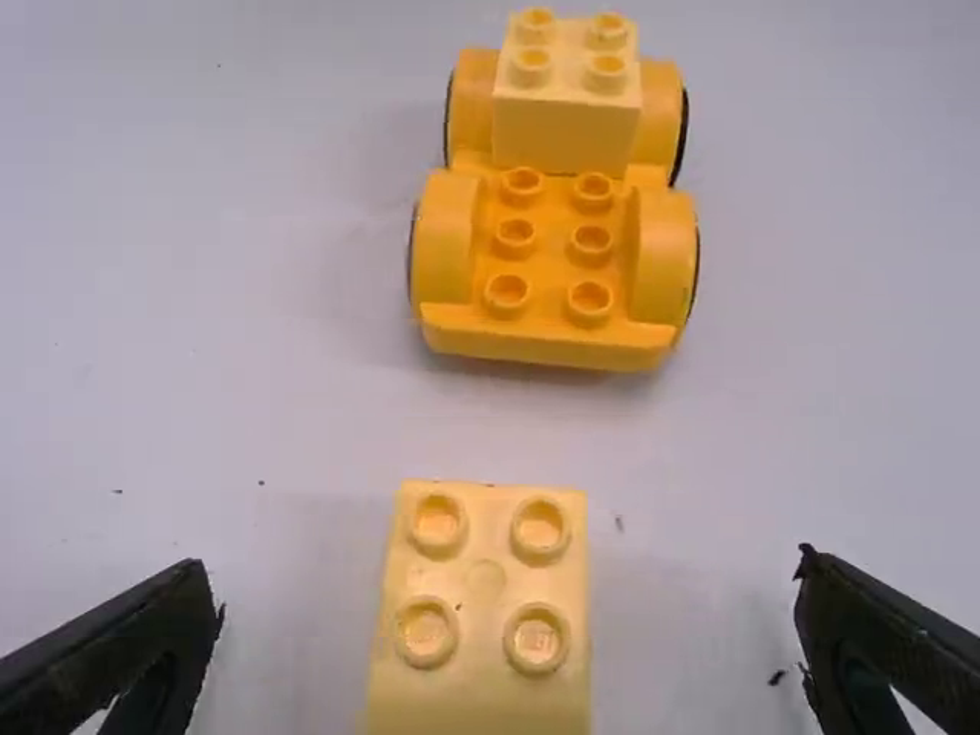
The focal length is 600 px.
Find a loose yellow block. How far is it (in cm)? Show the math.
Location: (483, 691)
Opposite edges: (380, 607), (588, 607)
Span in pixels = 588 − 380 = 208 px
Physical span ≈ 3.1 cm
Depth = focal length × physical span ÷ span in pixels = 600 × 3.1 ÷ 208 = 8.9 cm
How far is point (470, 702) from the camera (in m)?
0.083
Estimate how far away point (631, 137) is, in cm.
13.0
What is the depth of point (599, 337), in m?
0.117
